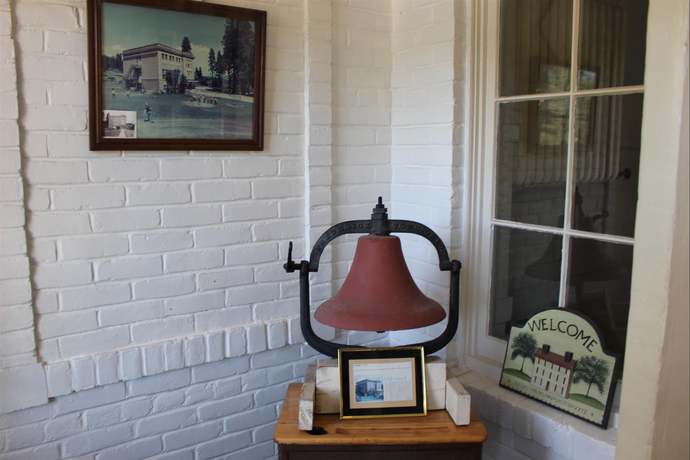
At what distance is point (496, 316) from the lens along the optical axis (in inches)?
84.7

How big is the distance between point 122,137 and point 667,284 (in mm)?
1696

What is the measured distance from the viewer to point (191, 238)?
1.97 meters

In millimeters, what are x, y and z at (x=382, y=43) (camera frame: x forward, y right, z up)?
(2314, 170, 847)

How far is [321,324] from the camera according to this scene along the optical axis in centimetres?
224

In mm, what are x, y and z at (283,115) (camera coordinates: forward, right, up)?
(2105, -256, 472)

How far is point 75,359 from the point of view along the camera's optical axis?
1.78m

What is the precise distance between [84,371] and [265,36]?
4.61ft

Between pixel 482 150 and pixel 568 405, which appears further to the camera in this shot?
pixel 482 150

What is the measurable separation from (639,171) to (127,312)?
179 cm

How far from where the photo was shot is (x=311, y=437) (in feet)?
5.13

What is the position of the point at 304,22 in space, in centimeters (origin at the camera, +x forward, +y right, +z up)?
(210, -17, 85)

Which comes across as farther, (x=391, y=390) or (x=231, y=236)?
(x=231, y=236)

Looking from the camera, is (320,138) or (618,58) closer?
(618,58)

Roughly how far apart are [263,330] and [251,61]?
42.6 inches

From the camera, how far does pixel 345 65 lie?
2.23m

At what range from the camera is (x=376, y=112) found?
2.33 metres

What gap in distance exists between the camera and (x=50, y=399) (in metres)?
1.77

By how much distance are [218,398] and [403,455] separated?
87cm

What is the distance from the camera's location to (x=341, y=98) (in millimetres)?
2232

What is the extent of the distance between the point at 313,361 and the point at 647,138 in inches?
62.8
